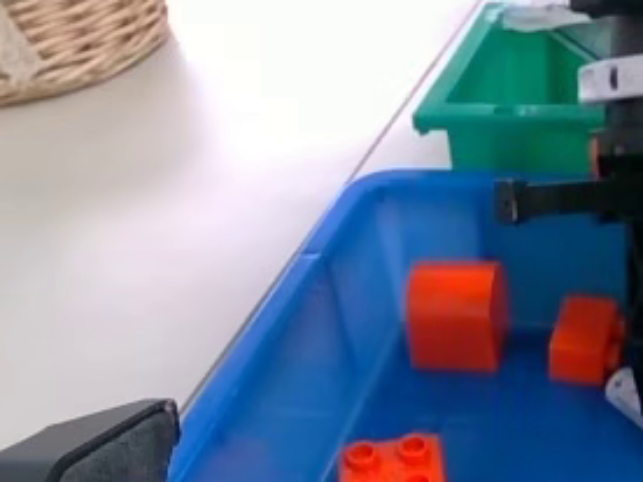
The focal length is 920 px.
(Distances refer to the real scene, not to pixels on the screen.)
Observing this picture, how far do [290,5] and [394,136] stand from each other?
24.8 centimetres

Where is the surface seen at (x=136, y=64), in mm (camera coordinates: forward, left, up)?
(647, 122, 114)

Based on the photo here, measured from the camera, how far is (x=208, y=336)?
0.36 metres

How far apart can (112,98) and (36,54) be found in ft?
0.16

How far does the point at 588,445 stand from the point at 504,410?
3.1cm

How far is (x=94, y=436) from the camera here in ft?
0.27

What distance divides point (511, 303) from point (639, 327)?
66mm

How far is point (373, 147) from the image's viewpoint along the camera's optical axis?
0.49 meters

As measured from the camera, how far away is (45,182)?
0.51 m

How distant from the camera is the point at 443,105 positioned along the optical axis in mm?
337

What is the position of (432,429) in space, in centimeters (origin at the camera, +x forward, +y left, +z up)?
(29.2, -3.5, -6.2)

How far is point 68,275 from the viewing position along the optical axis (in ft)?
1.40

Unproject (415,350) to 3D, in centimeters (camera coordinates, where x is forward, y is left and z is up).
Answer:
(31.4, -3.2, -3.9)

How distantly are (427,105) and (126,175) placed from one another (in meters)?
0.21

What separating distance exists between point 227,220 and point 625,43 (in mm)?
239

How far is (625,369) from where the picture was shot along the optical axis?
0.924 feet

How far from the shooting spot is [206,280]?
0.40m

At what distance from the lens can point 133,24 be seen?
25.00 inches
